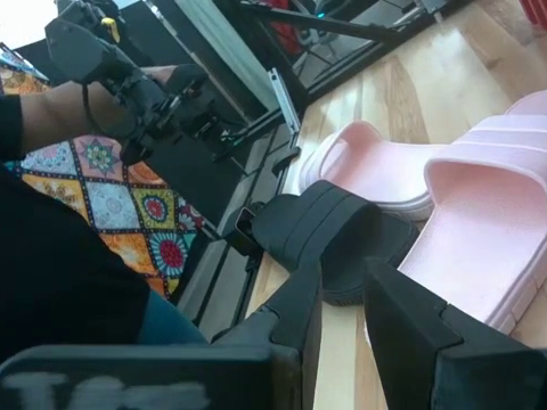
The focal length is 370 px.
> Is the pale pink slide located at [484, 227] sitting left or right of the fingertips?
right
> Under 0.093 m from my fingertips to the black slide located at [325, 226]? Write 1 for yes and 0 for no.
0
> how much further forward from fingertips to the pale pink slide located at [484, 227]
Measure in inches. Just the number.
5.3
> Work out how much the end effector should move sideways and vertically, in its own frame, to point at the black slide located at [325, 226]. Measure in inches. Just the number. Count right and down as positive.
(0.2, 2.9)
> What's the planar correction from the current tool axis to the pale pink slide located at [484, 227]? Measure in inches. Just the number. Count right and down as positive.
(4.3, 1.8)
